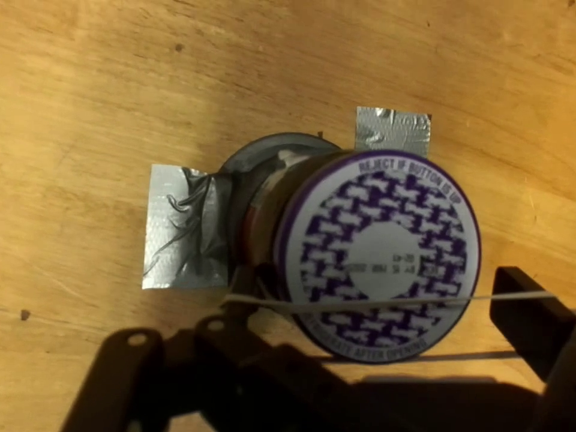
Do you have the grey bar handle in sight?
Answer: no
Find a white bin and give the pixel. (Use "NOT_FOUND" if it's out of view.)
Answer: NOT_FOUND
